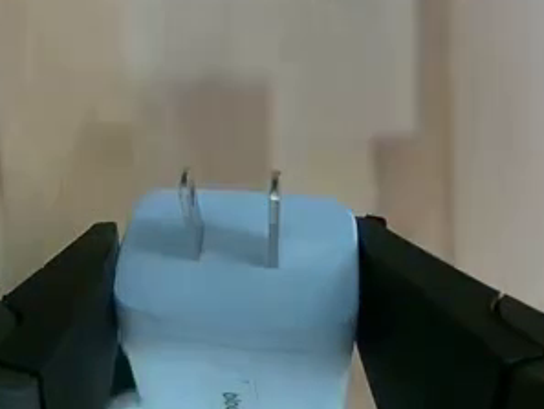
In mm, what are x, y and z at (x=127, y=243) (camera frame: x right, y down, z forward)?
(-24, 6, 96)

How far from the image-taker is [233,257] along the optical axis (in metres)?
0.09

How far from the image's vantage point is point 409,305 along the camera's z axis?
83 mm

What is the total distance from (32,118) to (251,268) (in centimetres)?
12.1

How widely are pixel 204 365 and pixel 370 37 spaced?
0.12m

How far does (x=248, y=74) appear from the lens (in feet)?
0.59

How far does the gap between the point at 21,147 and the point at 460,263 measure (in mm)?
145

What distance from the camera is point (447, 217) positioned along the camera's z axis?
7.67 inches

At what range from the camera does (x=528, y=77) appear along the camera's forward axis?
18.3cm

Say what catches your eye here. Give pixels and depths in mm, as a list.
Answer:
- prongs (191, 195): 98 mm
- white plug adapter (237, 320): 89 mm

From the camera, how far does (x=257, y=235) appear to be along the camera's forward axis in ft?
0.32

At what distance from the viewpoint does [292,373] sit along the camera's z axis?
94mm

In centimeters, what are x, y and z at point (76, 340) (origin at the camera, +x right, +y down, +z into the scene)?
(-2.4, 1.7, 7.2)

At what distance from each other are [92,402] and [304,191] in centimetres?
11.9

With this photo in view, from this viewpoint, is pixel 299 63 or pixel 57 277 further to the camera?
pixel 299 63

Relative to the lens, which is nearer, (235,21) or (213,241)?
(213,241)

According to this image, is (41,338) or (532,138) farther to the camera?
(532,138)

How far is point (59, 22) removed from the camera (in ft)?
0.57
